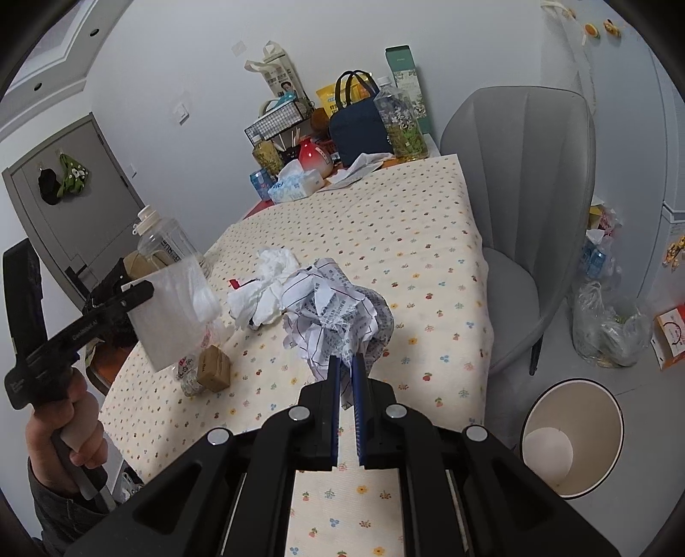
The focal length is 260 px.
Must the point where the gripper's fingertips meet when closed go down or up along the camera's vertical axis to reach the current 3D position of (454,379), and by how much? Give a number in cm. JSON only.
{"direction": "down", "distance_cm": 3.0}

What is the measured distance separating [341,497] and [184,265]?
26.9cm

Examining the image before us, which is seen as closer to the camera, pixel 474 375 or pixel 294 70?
pixel 474 375

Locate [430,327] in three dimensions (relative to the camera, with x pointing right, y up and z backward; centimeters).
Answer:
(7.9, -3.0, -22.8)

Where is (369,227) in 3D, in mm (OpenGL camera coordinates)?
(42, 106, -409)

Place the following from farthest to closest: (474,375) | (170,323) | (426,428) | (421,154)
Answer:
1. (421,154)
2. (170,323)
3. (474,375)
4. (426,428)

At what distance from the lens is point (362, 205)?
0.477 metres

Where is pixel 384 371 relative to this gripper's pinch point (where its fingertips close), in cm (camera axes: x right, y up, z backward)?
(3.5, -2.9, -8.7)

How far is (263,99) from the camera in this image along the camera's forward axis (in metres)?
0.877

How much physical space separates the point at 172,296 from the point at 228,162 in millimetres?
1199

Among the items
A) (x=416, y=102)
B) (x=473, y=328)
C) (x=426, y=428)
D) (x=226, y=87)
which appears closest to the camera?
(x=426, y=428)

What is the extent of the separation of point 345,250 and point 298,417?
12.73 inches

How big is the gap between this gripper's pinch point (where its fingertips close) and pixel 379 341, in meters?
0.025

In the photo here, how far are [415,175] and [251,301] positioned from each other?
41.1cm

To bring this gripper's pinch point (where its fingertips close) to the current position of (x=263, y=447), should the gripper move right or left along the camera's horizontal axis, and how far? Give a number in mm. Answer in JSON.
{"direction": "left", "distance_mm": 23}

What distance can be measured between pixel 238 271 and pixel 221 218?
44.12 inches

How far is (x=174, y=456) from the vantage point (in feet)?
0.725

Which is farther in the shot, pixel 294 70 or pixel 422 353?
pixel 294 70

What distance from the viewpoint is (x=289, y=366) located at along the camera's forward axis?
26.3 centimetres

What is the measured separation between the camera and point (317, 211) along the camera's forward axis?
55.4 centimetres

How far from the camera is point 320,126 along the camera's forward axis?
2.854ft

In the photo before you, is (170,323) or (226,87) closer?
(170,323)

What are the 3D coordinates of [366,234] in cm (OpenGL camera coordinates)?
(3.7, 9.2, -39.6)

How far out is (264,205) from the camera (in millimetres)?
832

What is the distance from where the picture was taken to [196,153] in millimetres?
1124

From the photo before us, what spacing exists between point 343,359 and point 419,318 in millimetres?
135

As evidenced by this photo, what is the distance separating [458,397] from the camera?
0.172 metres
